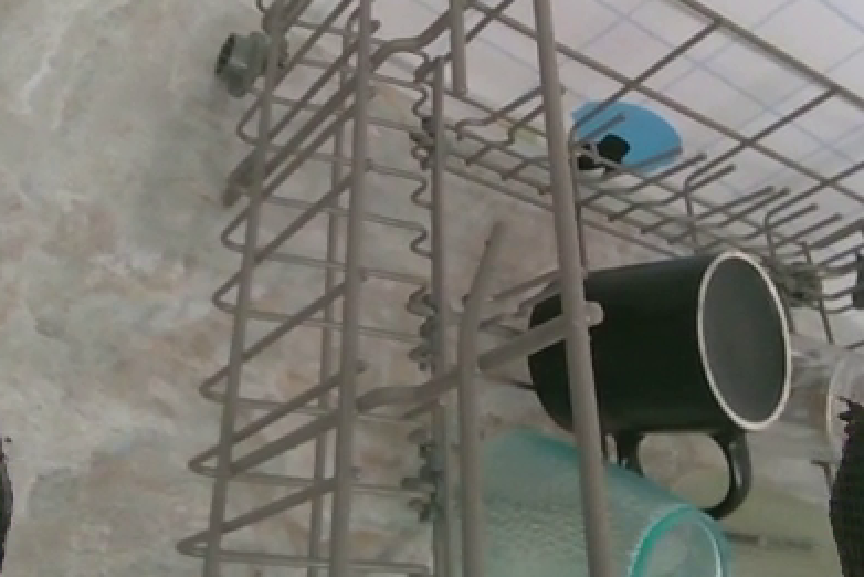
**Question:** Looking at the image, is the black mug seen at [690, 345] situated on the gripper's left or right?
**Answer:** Right

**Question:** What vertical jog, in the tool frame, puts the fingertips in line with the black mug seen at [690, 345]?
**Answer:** 16.1 cm down

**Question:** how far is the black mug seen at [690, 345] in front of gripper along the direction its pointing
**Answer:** Roughly 21.6 cm

